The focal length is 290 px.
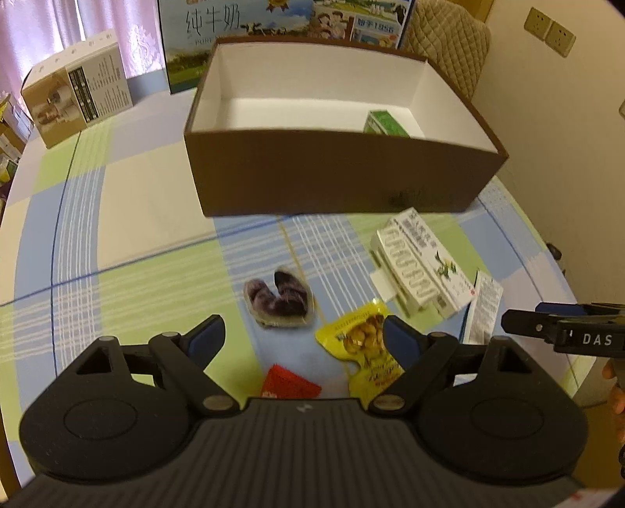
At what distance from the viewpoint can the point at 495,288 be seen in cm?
30.2

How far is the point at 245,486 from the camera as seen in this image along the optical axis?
0.119ft

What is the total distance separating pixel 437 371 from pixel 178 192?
1.105 feet

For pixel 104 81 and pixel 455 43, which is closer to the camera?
pixel 104 81

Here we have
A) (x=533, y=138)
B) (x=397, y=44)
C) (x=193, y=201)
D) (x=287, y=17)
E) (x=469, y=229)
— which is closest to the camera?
(x=193, y=201)

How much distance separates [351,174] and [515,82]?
0.853 m

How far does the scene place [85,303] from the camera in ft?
0.803

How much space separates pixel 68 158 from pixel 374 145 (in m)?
0.456

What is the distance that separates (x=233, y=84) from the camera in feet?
1.331

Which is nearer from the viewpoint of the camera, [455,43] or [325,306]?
[325,306]

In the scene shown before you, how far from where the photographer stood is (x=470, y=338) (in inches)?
9.87

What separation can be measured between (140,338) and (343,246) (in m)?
0.233

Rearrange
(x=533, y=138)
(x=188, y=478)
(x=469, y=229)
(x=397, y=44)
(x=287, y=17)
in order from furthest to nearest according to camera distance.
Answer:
1. (x=533, y=138)
2. (x=397, y=44)
3. (x=287, y=17)
4. (x=469, y=229)
5. (x=188, y=478)

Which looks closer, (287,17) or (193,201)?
(193,201)

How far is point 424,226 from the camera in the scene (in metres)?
0.311

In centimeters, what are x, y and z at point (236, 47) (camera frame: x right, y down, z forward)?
(-10.1, -29.8, 34.7)

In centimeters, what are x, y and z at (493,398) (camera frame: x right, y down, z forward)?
(4.6, 3.7, 5.3)

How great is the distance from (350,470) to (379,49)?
1.629ft

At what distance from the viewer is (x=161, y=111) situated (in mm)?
405

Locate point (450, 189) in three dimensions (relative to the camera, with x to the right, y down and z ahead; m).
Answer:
(0.175, -0.072, 0.314)

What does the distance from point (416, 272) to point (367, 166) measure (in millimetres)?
111

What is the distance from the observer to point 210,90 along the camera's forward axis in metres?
0.315

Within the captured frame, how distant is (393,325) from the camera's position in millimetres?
123
